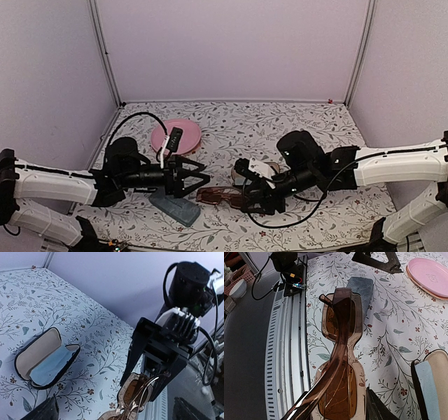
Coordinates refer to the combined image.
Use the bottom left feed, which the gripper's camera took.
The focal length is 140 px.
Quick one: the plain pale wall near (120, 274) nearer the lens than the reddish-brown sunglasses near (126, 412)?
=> Nope.
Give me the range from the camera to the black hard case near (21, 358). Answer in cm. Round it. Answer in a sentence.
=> The z-distance from the camera to the black hard case near (21, 358) is 23 centimeters.
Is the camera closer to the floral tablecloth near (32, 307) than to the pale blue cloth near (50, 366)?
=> Nope.
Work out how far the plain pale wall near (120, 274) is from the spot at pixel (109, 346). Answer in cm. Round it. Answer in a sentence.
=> In the real scene, the plain pale wall near (120, 274) and the spot at pixel (109, 346) are separated by 39 centimeters, point to point.
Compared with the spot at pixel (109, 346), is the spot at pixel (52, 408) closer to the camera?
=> Yep.
